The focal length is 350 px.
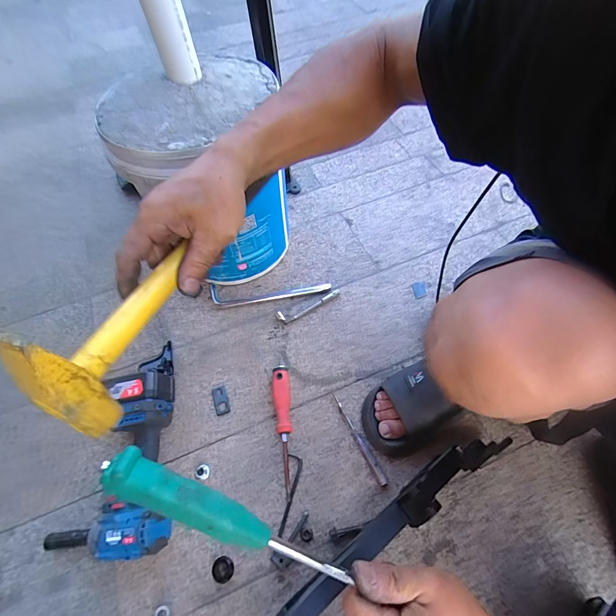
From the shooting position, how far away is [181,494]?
0.22 m

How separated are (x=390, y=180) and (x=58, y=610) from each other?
1.01 metres

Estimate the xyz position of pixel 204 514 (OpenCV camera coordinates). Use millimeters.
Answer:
(-65, 130, 223)

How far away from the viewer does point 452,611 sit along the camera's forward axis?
0.817 ft

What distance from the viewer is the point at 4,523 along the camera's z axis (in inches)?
21.35

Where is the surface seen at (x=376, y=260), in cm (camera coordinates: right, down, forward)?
(14.9, -10.4, 77.1)

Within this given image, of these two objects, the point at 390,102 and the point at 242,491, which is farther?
the point at 242,491

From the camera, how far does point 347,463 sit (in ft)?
1.84

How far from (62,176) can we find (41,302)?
1.226 ft

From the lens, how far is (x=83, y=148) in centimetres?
101.9

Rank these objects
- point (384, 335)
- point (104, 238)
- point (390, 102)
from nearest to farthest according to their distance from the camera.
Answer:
point (390, 102) < point (384, 335) < point (104, 238)

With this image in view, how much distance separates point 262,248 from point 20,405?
51.8 cm

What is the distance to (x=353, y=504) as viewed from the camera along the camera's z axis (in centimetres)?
53.4

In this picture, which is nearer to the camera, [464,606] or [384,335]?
[464,606]

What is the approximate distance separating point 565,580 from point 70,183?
4.083 ft

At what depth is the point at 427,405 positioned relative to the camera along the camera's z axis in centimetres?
55.3

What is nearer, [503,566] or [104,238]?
[503,566]

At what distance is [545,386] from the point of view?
0.713 feet

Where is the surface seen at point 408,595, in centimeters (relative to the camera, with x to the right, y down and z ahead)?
(7.3, 20.7, 25.6)

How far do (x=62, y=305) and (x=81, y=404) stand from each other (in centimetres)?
64.5

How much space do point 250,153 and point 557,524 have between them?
2.059 feet

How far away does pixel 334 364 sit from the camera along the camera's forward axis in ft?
2.14

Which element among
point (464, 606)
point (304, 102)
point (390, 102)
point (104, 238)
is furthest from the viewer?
point (104, 238)
